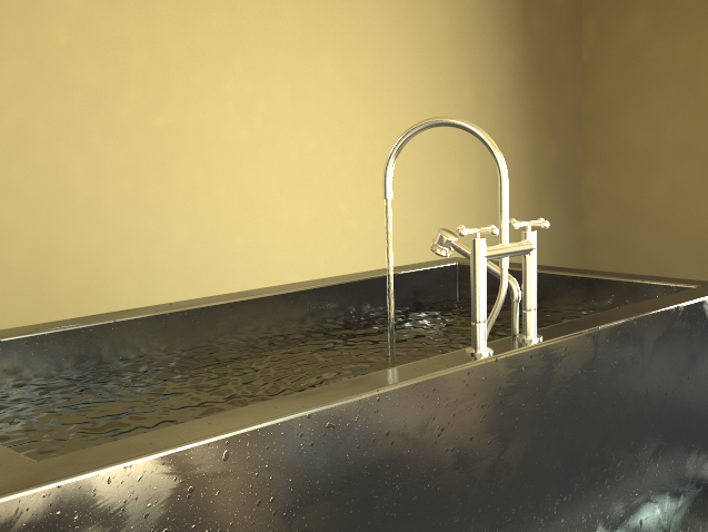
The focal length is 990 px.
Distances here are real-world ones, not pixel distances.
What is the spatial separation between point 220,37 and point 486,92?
7.39 feet

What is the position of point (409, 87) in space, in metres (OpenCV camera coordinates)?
(0.36, -1.16, 6.44)

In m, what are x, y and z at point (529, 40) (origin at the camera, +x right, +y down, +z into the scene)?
(1.30, -1.66, 7.25)

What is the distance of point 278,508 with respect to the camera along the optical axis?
60.7 inches

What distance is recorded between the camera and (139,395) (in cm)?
214

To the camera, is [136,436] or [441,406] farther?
[441,406]

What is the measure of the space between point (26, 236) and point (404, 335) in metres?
2.70

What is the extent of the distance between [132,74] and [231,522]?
3.96m

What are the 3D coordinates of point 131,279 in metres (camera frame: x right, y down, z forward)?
(-1.13, 0.07, 5.17)

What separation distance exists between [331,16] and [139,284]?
6.56 feet

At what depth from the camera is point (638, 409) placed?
227 cm

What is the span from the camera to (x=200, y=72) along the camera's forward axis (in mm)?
5360

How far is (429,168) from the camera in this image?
662 centimetres

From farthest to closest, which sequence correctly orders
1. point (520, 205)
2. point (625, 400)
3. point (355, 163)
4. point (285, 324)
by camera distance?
point (520, 205) → point (355, 163) → point (285, 324) → point (625, 400)

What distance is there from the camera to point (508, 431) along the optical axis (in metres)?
1.93

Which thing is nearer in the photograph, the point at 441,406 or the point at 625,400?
the point at 441,406

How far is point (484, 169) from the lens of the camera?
7010 millimetres

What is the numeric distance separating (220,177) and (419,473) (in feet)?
12.9

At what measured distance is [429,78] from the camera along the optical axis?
6556 mm

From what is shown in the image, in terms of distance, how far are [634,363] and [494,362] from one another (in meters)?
0.52

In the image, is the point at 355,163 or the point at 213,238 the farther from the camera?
the point at 355,163

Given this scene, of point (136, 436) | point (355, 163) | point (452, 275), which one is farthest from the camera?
point (355, 163)

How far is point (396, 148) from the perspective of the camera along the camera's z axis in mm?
1998
